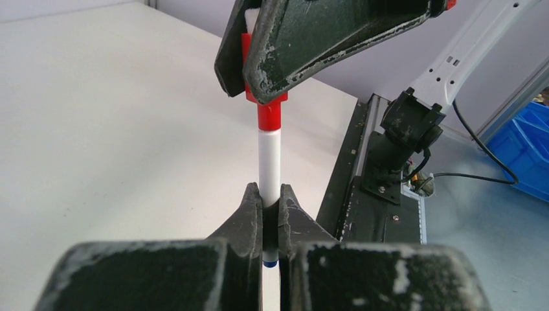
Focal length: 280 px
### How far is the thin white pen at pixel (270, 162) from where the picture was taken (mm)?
109

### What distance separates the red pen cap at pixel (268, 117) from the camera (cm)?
9.9

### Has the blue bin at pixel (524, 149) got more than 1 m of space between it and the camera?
no

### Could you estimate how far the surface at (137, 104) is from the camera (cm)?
47.5

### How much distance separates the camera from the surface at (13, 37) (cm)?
51.2

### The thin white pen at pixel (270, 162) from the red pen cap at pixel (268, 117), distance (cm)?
1.9

